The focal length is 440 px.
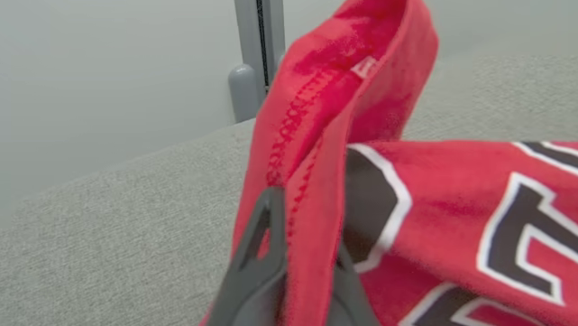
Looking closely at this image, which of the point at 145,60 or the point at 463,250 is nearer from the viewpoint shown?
the point at 463,250

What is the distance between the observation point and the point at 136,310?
0.201m

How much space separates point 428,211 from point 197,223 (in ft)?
0.537

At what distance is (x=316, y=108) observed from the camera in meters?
0.106

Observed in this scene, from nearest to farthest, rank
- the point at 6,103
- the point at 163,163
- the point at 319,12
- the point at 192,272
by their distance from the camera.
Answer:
1. the point at 192,272
2. the point at 163,163
3. the point at 6,103
4. the point at 319,12

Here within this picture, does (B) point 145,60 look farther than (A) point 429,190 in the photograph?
Yes

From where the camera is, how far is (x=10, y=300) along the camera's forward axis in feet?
0.700

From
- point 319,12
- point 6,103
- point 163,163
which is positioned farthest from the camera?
point 319,12

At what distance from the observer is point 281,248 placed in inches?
3.30

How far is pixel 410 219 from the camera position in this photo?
99mm

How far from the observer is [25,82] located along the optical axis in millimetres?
517

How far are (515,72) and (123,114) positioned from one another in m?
0.472

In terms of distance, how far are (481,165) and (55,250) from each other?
0.222 m

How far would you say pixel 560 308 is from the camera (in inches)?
3.84

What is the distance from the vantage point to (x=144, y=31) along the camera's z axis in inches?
21.32

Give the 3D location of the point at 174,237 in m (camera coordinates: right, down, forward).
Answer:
(-0.060, 0.040, 0.234)

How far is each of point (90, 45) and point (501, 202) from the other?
52.9 centimetres

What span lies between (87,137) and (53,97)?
7.1cm

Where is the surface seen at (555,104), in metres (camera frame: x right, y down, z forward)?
(0.180, -0.040, 0.293)

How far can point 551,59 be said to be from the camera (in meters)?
0.349

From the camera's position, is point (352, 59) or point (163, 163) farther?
point (163, 163)

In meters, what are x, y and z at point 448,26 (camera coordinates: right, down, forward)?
(0.268, -0.229, 0.738)

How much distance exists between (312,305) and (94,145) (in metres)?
0.595
